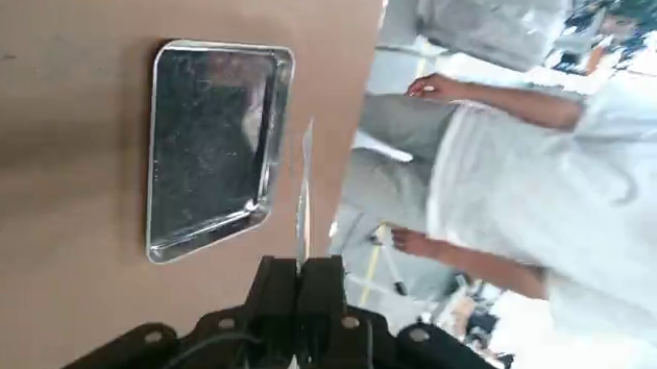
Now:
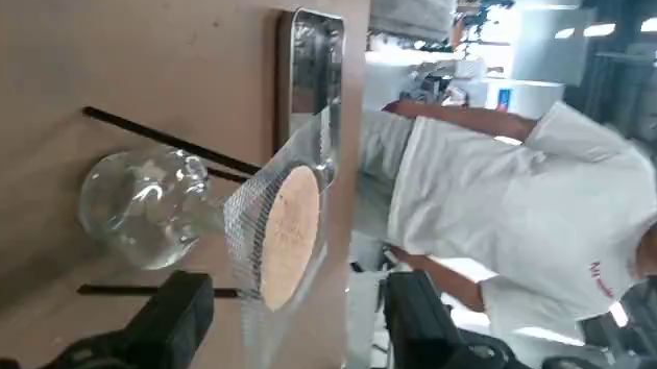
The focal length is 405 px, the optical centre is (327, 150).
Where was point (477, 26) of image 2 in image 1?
[622, 53]
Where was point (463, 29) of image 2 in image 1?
[601, 55]
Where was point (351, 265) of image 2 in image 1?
[395, 285]
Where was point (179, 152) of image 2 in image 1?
out of view
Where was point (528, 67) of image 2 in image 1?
out of view
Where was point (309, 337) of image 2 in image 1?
out of view
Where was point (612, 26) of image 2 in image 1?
out of view
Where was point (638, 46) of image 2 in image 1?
out of view
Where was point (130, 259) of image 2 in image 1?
out of view
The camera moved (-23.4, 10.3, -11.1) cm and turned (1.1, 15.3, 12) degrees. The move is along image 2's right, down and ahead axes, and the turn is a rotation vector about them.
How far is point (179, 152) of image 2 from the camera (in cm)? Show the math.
In image 1: out of view, so can't triangulate
Depth by eye: about 25.4 cm
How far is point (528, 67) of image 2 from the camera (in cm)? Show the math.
In image 1: out of view, so can't triangulate
Depth by eye: about 571.1 cm
